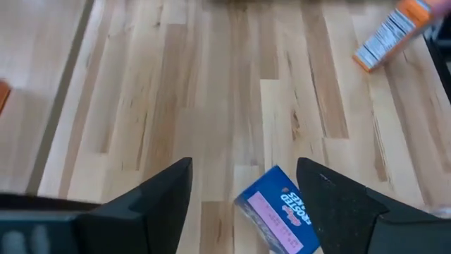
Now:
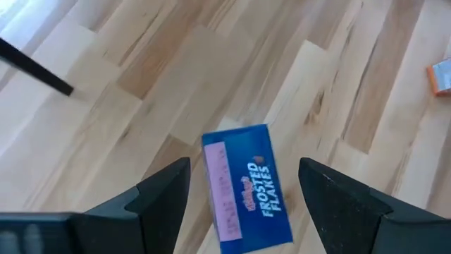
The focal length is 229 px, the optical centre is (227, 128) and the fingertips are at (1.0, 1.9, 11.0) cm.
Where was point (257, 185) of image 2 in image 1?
[293, 207]
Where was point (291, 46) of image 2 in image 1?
[253, 89]
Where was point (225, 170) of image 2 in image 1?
[269, 208]
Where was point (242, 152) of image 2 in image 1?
[272, 191]
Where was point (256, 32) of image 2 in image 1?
[224, 91]
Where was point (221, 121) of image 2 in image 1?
[234, 170]
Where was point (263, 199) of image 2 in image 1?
[302, 214]
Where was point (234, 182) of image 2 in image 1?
[278, 213]
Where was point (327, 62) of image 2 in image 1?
[284, 87]
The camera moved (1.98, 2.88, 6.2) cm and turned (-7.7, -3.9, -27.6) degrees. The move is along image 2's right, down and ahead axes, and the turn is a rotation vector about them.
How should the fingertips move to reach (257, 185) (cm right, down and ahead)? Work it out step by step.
In image 1: (293, 207)
Lens distortion: small, but there's too little parallax to triangulate reliably
Estimated depth ≈ 13.1 cm
Right of the camera = (x − centre x) × depth ÷ focal length = (257 − 227) × 13.1 ÷ 229 = 1.7 cm
Down from the camera = (y − centre y) × depth ÷ focal length = (185 − 128) × 13.1 ÷ 229 = 3.3 cm
From the fingertips = (right, down, depth) − fingertips = (1.7, 3.3, 13.1) − (1.0, 1.9, 11.0) = (0.7, 1.4, 2.1) cm
Between the fingers? no
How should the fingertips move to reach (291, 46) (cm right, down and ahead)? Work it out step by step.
In image 1: (253, 89)
Lens distortion: small
Without the rotation = (253, 89) rotated by (7.7, 3.9, 27.6) degrees = (293, 78)
Disparity in y = 78 − 46 = 32 px
Pixels from centre = 78 − 128 = -50 px
Depth = (focal length × move down − pixels from centre × move ahead) ÷ disparity = (229 × 2.88 − (-50) × 6.2) ÷ 32 = (659.52 − (-310)) ÷ 32 = 969.52 ÷ 32 = 30.3 cm
Right of the camera ≈ 8.6 cm
Down from the camera ≈ -11.0 cm
From the fingertips = (right, down, depth) − fingertips = (8.6, -11.0, 30.3) − (1.0, 1.9, 11.0) = (7.6, -12.9, 19.3) cm
Between the fingers? no
